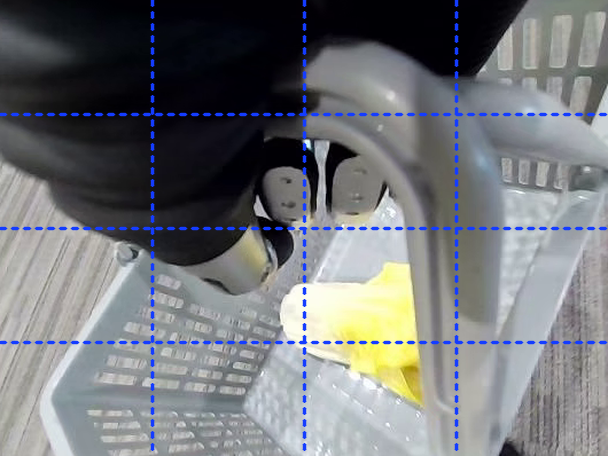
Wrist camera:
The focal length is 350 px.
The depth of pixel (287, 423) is 37.2 centimetres.
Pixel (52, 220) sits 97.7 centimetres from the camera.
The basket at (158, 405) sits 31.4 centimetres from the camera.
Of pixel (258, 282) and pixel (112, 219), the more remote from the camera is pixel (258, 282).
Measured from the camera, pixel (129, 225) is 7.0 centimetres away.
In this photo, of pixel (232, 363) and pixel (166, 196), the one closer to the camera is pixel (166, 196).
